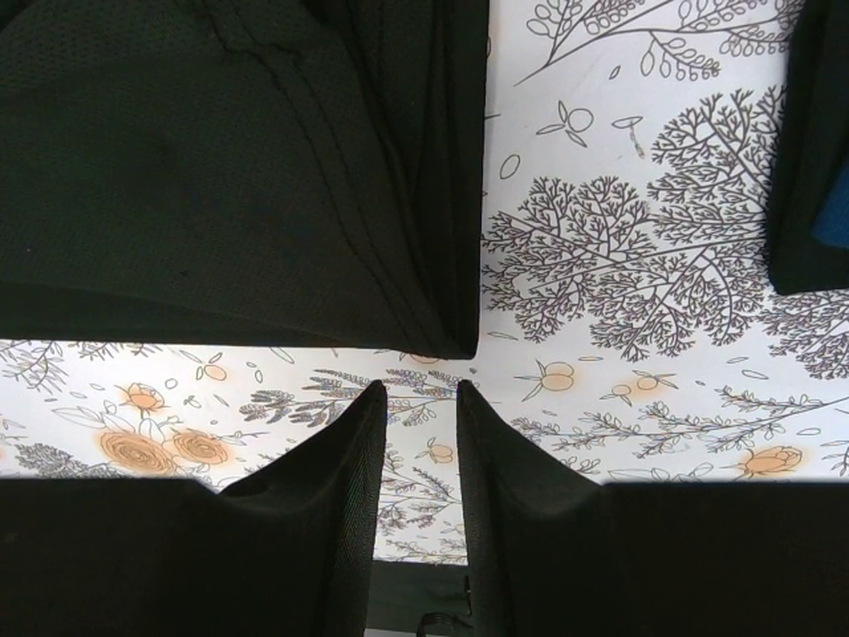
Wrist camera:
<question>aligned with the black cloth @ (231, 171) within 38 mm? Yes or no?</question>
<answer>No.</answer>
